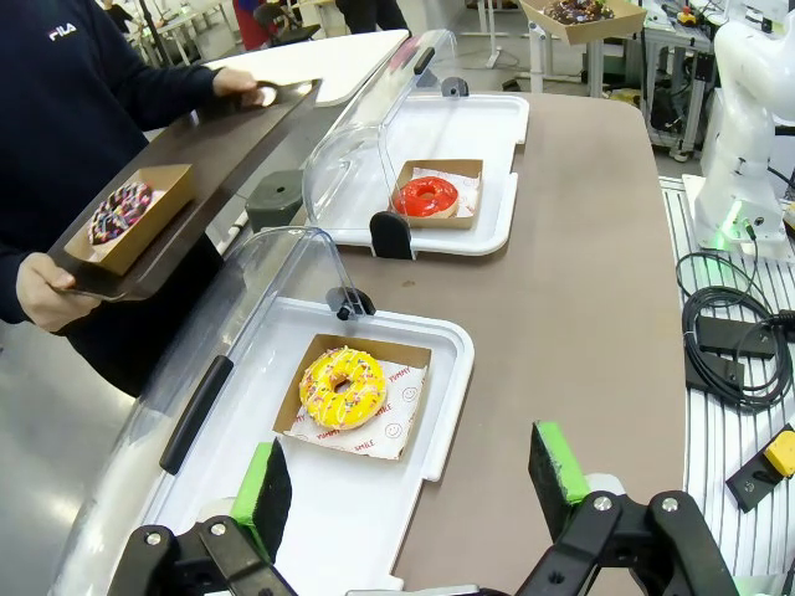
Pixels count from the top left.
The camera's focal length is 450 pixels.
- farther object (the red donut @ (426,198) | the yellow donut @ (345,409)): The red donut
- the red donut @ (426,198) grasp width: 0.08 m
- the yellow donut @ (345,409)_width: 0.09 m
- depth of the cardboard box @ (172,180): 0.41 m
